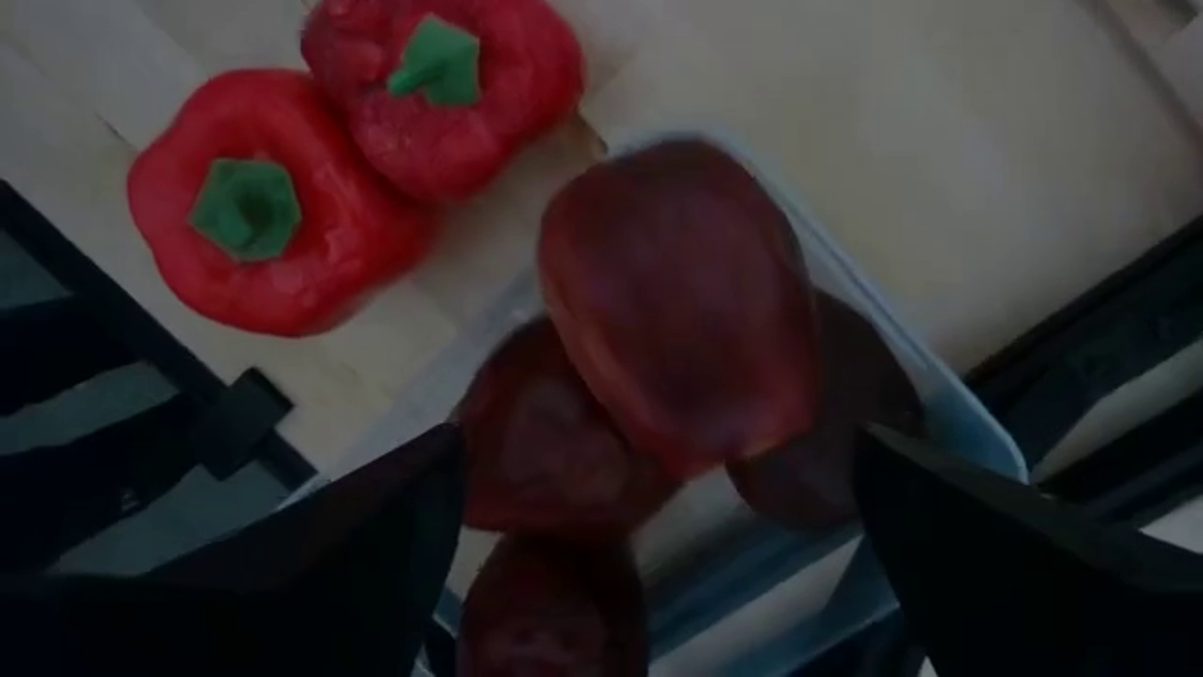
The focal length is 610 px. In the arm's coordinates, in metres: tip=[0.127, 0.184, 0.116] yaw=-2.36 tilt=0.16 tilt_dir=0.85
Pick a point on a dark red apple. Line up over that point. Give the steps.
Dark red apple: pixel (677, 301)
Where the gripper would land: (675, 380)
Offset right in the image ≈ 0.000 m
Offset up in the image ≈ 0.017 m
Image right, in the arm's axes = (cos(yaw), sin(yaw)) = (cos(-2.36), sin(-2.36)) = (-0.710, -0.704)
Image up, in the arm's axes = (-sin(yaw), cos(yaw)) = (0.704, -0.710)
Move = offset right × image right + offset up × image up = 0.000 × (-0.710, -0.704) + 0.017 × (0.704, -0.710) = (0.012, -0.012) m
Goal = tip + move = (0.127, 0.184) + (0.012, -0.012) = (0.139, 0.172) m
Distance to move = √(0.012² + (-0.012)²) = 0.017 m
Lined up to begin with (within 0.02 m)? 0.017 < 0.02, so yes
